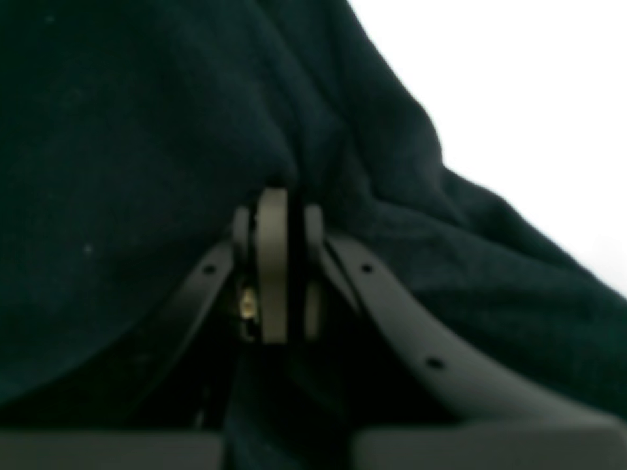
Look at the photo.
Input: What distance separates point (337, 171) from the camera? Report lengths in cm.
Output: 11.3 cm
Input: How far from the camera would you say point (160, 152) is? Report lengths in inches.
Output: 4.7 in
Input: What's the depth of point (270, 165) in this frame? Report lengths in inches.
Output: 4.5 in
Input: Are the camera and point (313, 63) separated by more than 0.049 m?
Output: yes
